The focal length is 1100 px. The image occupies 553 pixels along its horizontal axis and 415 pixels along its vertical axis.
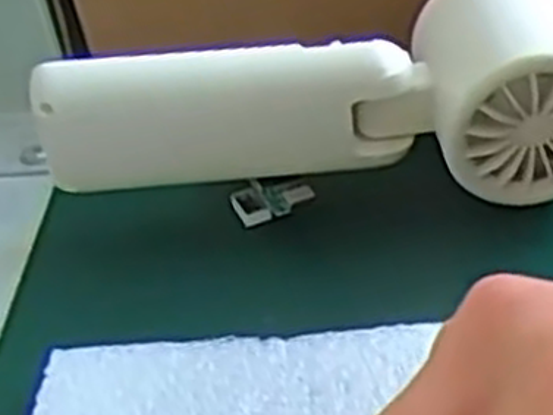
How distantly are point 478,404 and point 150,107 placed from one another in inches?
7.18

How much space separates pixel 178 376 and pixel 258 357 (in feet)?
0.067

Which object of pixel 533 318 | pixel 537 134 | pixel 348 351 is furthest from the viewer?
pixel 537 134

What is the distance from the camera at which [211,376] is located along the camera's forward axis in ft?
0.916

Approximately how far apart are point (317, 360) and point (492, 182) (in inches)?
3.22

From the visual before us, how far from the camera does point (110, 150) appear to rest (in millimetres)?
326

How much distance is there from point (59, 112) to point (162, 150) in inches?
1.19

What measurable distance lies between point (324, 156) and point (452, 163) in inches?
1.54

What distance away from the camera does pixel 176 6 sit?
0.392 meters

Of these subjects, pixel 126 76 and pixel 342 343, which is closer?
pixel 342 343

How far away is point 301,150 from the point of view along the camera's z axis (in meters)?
0.330

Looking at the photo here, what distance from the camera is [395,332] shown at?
28.1 cm

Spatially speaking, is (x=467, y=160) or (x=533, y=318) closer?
(x=533, y=318)

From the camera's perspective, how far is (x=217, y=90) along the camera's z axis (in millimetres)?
317

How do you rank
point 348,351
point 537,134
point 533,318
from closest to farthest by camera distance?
1. point 533,318
2. point 348,351
3. point 537,134

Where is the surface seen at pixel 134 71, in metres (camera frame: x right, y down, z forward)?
(-0.039, -0.038, 0.315)

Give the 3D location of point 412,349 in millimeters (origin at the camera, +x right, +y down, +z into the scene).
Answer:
(34, 36, 275)

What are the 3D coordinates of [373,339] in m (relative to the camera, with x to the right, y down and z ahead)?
(0.025, 0.034, 0.280)

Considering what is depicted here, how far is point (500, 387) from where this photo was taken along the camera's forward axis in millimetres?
157

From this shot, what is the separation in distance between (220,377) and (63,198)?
90 mm

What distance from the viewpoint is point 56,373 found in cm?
28.8

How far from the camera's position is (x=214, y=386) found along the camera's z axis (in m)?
0.277
